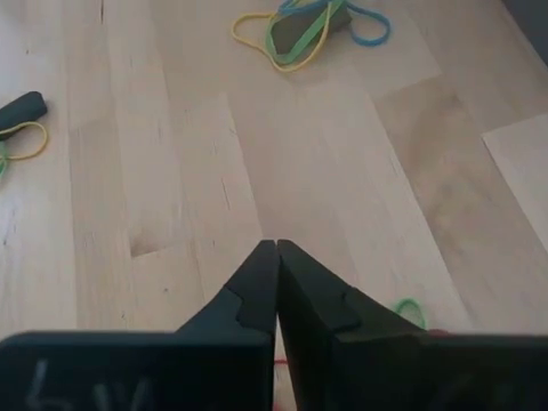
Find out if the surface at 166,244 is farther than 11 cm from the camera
Yes
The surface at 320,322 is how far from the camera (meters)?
~0.068 m
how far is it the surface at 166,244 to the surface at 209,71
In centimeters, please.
~14.2 cm
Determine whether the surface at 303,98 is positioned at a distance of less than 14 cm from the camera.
No
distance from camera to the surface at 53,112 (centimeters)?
~31.3 cm
